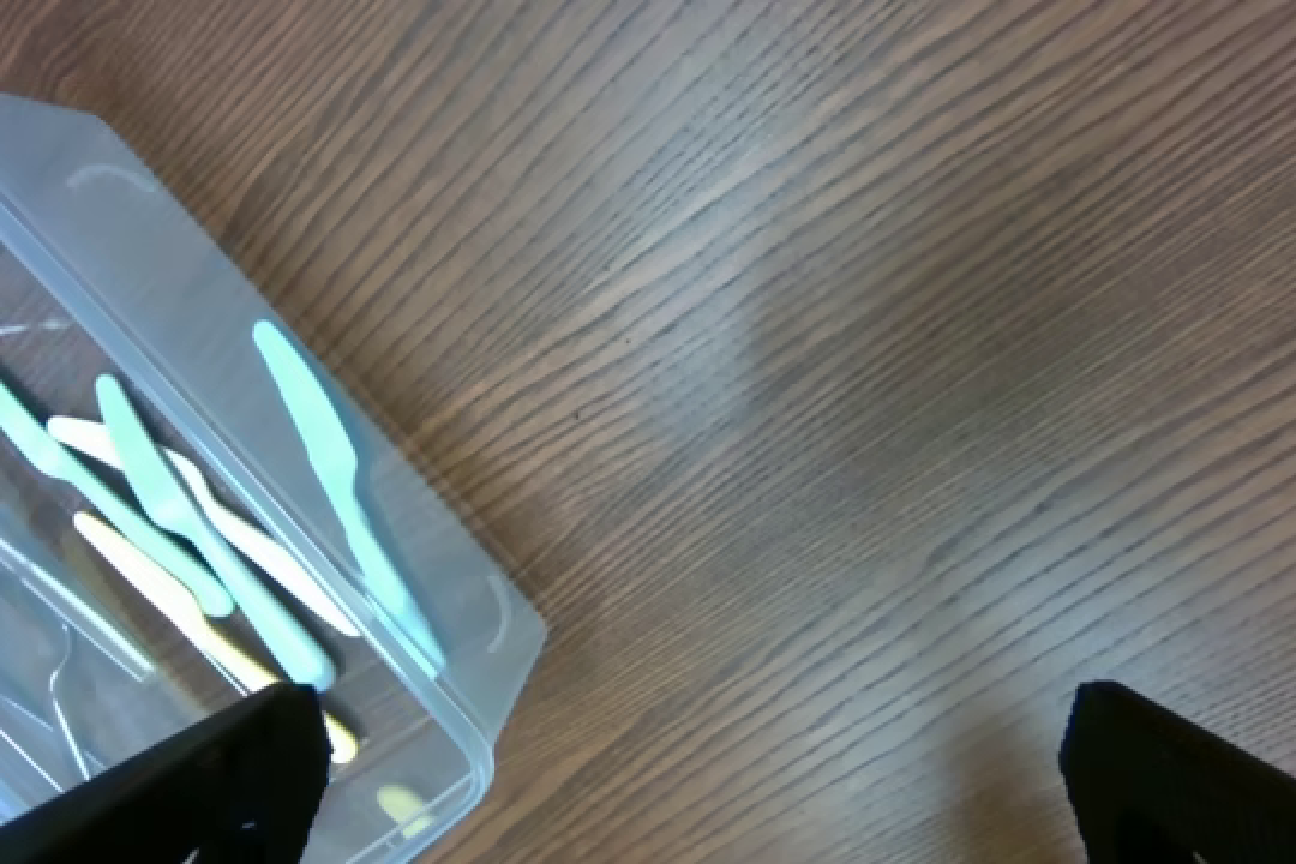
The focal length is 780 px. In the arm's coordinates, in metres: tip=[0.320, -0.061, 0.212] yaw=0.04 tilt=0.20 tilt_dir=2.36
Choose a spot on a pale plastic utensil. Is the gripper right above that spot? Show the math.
Pale plastic utensil: pixel (80, 433)
Spot straight below the gripper: (766, 366)
Error right in the image ~ -0.314 m
Error up in the image ~ -0.041 m
Image right, in the arm's axes = (cos(yaw), sin(yaw)) = (cos(0.04), sin(0.04)) = (0.999, 0.040)
Image up, in the arm's axes = (-sin(yaw), cos(yaw)) = (-0.040, 0.999)
Move = error right * image right + error up * image up = -0.314 * (0.999, 0.040) + (-0.041) * (-0.040, 0.999) = (-0.312, -0.054) m
Target = tip + move = (0.320, -0.061) + (-0.312, -0.054) = (0.008, -0.115) m
Distance to move = sqrt((-0.312)**2 + (-0.054)**2) = 0.317 m
Lined up (within 0.02 m)? 0.317 >= 0.02, so no
